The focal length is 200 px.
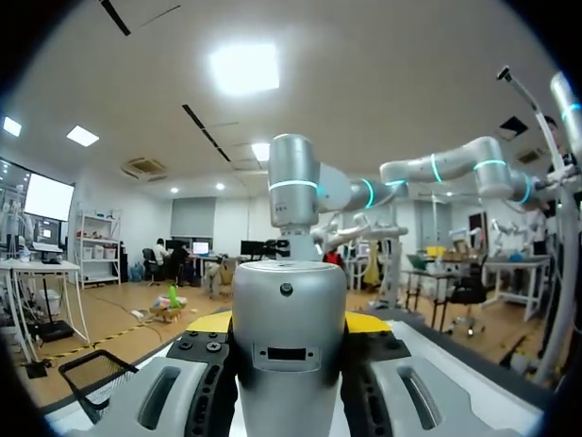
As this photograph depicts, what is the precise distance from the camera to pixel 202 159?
341.8 cm

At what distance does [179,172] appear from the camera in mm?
3806

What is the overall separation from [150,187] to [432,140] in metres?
6.11

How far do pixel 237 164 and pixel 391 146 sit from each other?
112.93 inches

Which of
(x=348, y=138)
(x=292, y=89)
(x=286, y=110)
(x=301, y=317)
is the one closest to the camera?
(x=301, y=317)

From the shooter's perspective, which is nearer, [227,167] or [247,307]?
[247,307]

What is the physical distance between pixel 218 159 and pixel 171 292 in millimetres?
2464

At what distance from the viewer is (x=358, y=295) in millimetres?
3618

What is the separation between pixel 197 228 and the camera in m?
4.87

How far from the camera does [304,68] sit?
153.3 centimetres

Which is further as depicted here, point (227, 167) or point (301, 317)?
point (227, 167)

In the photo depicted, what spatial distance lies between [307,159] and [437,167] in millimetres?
456

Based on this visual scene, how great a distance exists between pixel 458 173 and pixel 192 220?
17.935ft

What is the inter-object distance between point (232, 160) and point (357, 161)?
236.5cm

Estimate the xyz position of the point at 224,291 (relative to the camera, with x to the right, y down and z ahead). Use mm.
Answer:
(-1242, 1333, 3376)

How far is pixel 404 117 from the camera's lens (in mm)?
2081

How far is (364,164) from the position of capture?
141.89 inches

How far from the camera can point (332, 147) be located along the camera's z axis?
3.11 meters

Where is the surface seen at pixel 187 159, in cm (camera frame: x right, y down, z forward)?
(-194.1, -113.4, 327.9)

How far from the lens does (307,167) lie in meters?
0.38

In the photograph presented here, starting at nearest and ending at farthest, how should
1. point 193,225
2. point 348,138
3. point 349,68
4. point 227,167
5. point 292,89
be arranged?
1. point 349,68
2. point 292,89
3. point 348,138
4. point 227,167
5. point 193,225

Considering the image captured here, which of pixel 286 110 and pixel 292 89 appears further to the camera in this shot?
pixel 286 110

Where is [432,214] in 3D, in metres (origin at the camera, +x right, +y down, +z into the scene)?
(3.665, -0.142, 4.249)
